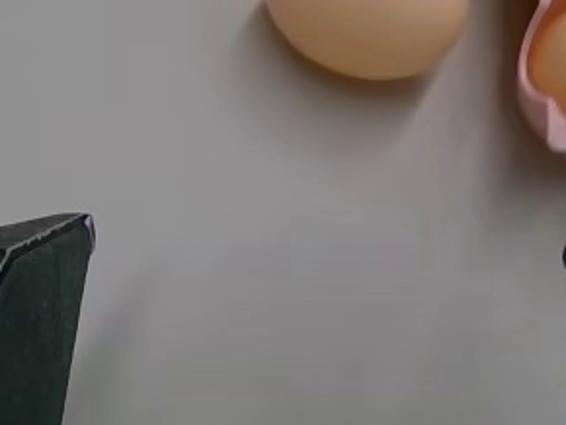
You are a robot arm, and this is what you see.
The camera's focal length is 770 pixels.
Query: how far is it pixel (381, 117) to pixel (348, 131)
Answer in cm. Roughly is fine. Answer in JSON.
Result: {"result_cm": 1}
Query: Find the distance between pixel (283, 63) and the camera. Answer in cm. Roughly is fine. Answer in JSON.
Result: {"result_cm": 19}
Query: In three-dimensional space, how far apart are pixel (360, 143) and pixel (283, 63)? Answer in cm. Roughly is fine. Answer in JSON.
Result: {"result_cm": 3}
